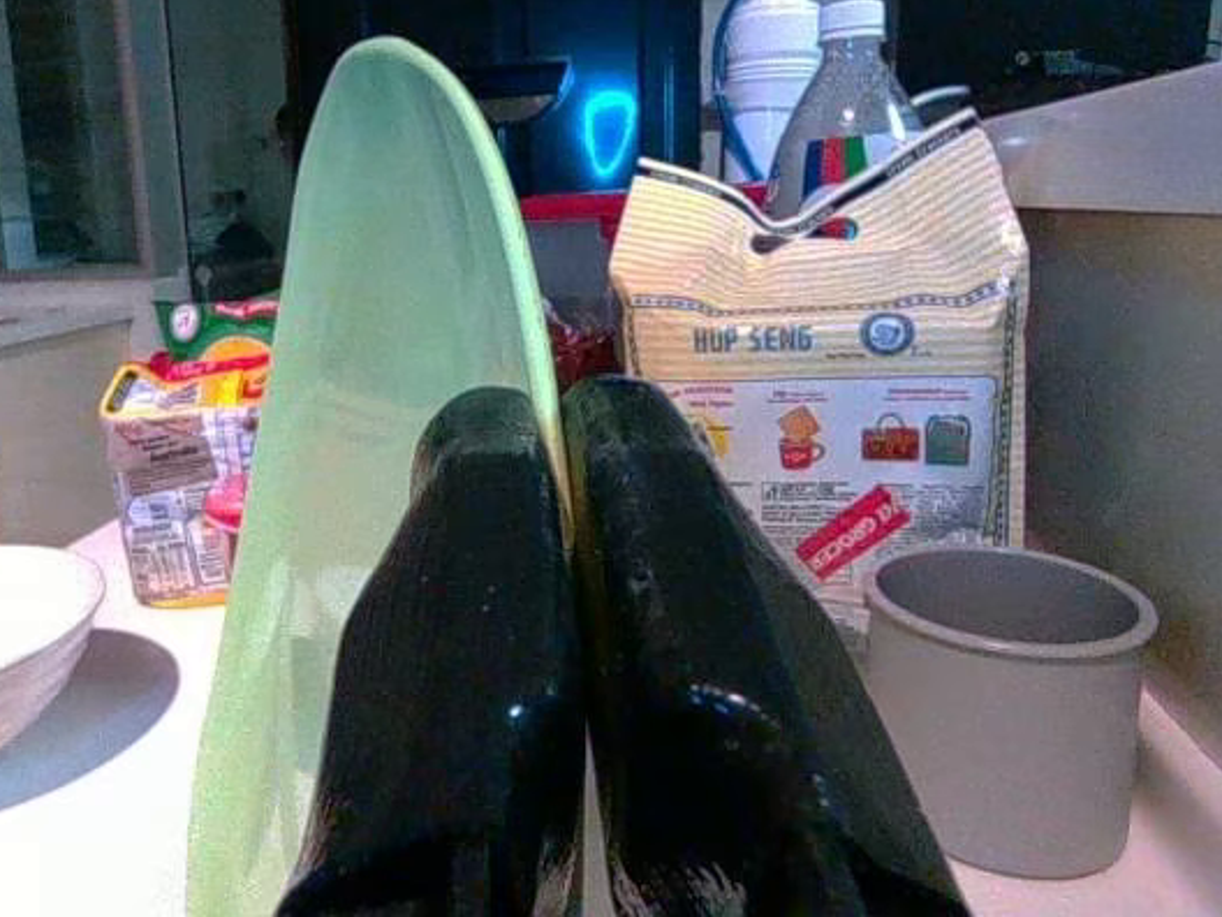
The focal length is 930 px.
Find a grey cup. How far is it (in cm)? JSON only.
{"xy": [1007, 700], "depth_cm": 28.0}
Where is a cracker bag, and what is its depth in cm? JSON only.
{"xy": [822, 385], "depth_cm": 35.3}
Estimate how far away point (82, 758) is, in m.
0.377
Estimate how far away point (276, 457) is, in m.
0.246
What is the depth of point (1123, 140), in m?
0.269
